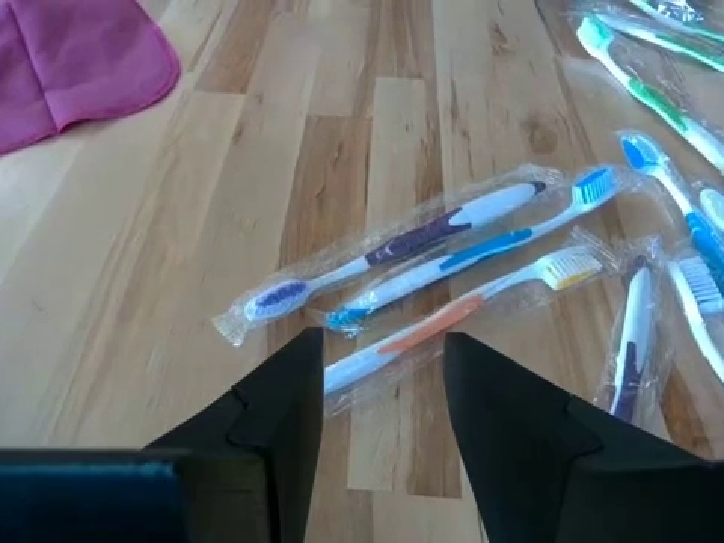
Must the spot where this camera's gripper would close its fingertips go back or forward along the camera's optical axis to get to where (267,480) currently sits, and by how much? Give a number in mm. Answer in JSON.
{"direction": "back", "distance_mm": 52}

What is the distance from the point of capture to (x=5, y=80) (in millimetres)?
318

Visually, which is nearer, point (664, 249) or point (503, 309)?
point (503, 309)

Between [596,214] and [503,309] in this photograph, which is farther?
[596,214]

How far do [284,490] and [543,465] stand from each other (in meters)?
0.035

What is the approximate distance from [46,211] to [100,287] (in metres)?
0.067

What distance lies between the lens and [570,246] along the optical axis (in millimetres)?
259

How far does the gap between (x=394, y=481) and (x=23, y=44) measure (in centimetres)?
37.9

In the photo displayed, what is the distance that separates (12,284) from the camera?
0.232 meters

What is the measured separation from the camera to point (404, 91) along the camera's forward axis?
343 millimetres

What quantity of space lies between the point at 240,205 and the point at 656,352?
21.9cm

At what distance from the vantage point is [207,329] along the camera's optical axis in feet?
0.732

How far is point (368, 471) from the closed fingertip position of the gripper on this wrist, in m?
0.098

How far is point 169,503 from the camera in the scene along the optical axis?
0.034 meters

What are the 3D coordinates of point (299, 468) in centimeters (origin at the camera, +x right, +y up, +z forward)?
(-1.0, -3.2, 7.7)

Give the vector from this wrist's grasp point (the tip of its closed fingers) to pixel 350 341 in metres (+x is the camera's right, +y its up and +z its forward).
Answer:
(-0.011, -0.012, 0.110)

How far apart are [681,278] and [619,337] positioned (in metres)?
0.046

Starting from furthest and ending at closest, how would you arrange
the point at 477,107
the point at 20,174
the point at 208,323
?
the point at 477,107 > the point at 20,174 > the point at 208,323

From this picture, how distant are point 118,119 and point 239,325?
0.601 feet

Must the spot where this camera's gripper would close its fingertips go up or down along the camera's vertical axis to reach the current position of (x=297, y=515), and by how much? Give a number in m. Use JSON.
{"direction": "down", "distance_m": 0.019}

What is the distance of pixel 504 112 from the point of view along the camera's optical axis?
1.090ft

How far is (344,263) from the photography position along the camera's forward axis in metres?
0.248

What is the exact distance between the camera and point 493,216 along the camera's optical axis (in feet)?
0.878

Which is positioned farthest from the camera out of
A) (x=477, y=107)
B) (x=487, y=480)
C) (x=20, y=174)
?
(x=477, y=107)

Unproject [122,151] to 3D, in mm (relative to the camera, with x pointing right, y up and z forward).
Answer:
(-148, 74, 294)

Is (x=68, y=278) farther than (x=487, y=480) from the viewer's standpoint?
Yes

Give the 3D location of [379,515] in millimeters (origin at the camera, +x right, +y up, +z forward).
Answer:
(6, -90, 180)
